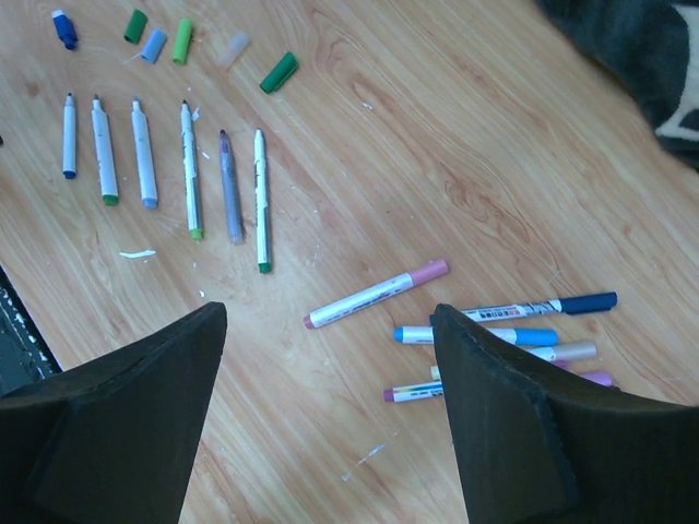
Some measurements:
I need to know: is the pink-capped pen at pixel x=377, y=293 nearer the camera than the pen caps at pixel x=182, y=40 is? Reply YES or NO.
YES
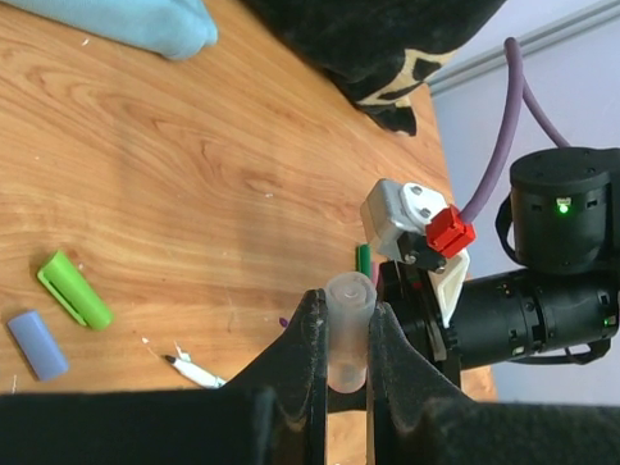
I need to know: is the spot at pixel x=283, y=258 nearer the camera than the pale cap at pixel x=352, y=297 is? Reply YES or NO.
NO
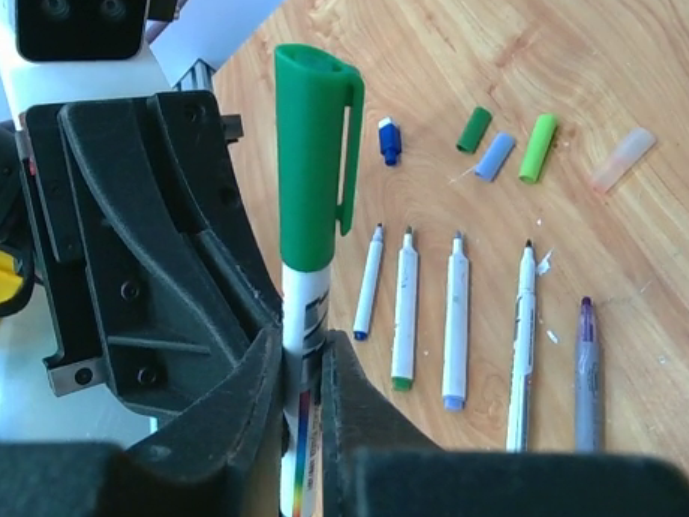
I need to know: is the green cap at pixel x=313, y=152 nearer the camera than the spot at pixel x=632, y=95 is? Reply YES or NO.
YES
